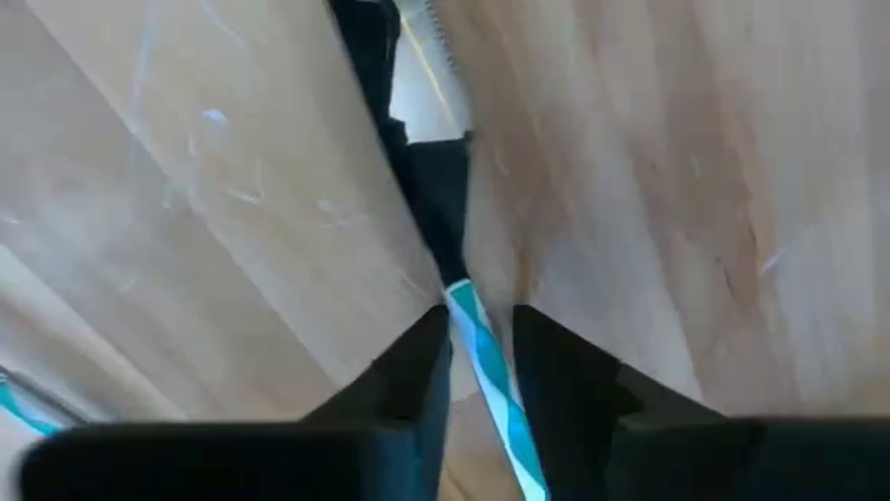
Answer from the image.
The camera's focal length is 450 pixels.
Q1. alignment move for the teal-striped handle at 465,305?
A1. Left by 0.006 metres, up by 0.006 metres

